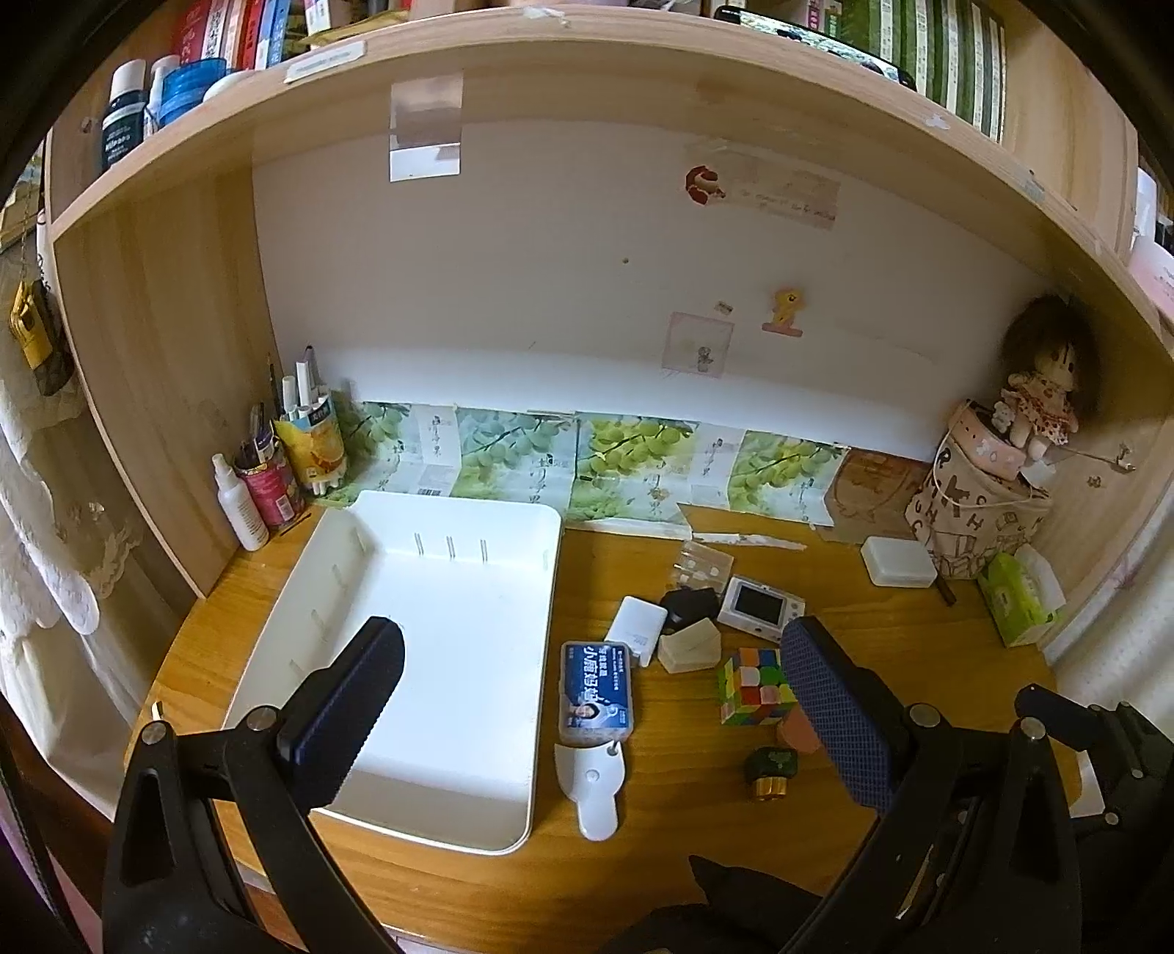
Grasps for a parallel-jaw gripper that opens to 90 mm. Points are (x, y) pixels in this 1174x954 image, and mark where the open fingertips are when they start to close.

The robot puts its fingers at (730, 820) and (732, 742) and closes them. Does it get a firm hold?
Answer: No

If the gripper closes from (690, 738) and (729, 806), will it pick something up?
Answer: No

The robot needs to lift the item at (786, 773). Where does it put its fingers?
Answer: [[744, 746], [784, 809]]

